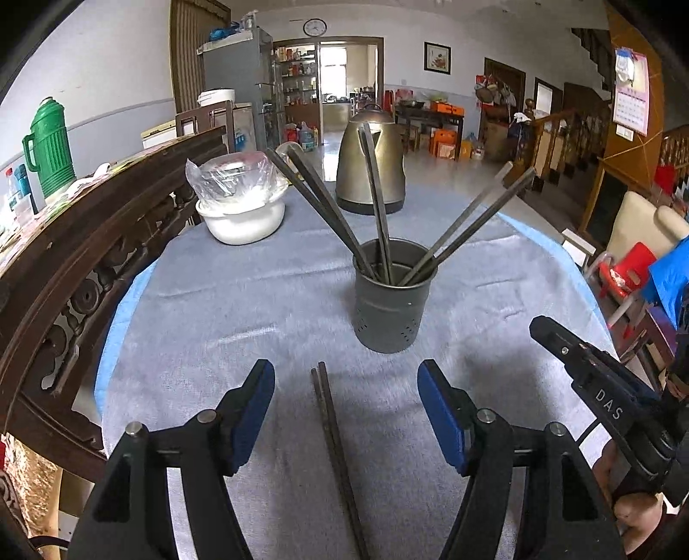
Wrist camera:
Can you tell if point (320, 152) is closer to the camera than point (308, 220)?
Options: Yes | No
No
Looking at this photo, what's the depth of point (325, 182)?
Options: 144.0 cm | 70.1 cm
70.1 cm
What's the distance from my viewpoint to point (367, 401)?
Options: 24.6 cm | 15.2 cm | 9.4 cm
24.6 cm
whats closer to the camera point (403, 90) or point (487, 185)
Options: point (487, 185) | point (403, 90)
point (487, 185)
